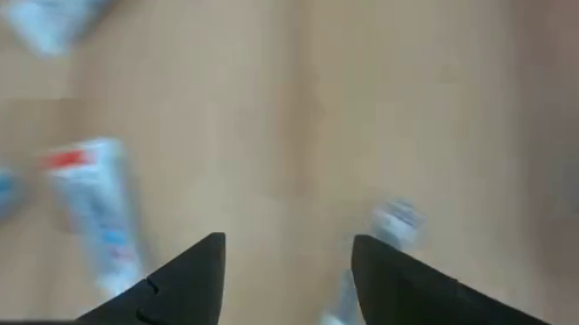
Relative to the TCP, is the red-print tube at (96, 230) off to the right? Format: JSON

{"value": false}

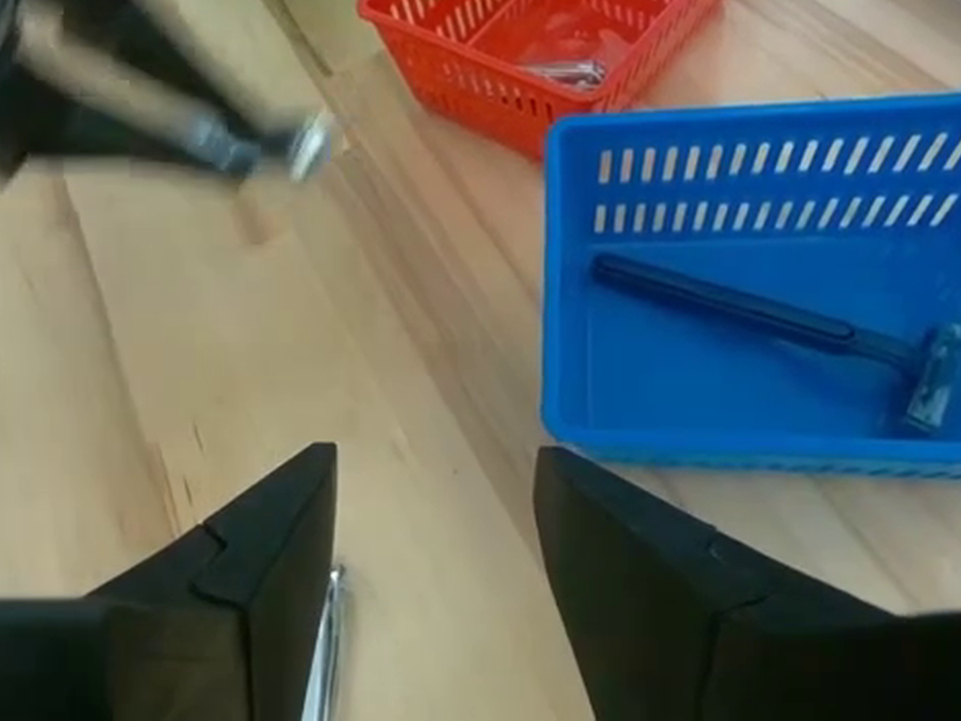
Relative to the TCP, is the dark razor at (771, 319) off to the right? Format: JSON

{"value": true}

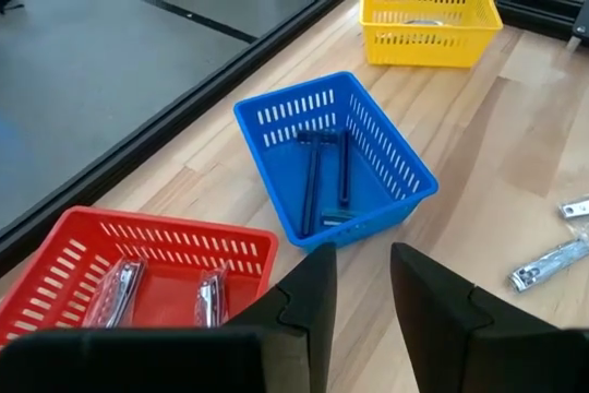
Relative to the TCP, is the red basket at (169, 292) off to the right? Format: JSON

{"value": false}

